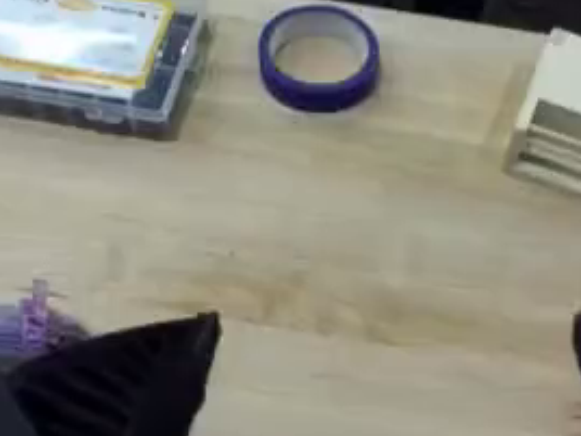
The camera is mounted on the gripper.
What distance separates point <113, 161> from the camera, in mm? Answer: 615 millimeters
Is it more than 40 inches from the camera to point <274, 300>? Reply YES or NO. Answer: NO
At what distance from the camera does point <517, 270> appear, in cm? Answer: 55.8 centimeters
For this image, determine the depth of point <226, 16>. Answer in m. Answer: 0.697 meters
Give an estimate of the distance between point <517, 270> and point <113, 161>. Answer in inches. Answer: 12.2 inches
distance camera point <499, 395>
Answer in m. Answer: 0.507 meters
